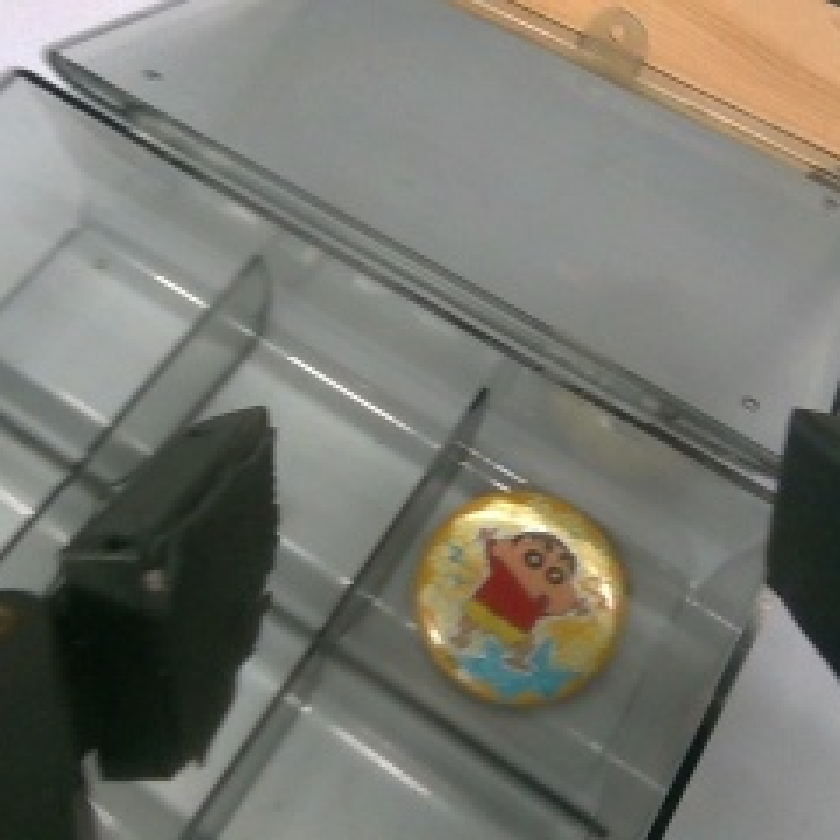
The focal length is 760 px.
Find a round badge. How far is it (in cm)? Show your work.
Position in the image: (523, 589)
Opposite edges: (521, 491), (521, 705)
Span in pixels = 705 − 491 = 214 px
True span ≈ 4.4 cm
Distance from the camera = focal length × true span / span in pixels = 760 × 4.4 / 214 = 15.6 cm
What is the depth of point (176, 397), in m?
0.167
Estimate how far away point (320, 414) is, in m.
0.179
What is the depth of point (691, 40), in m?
0.260
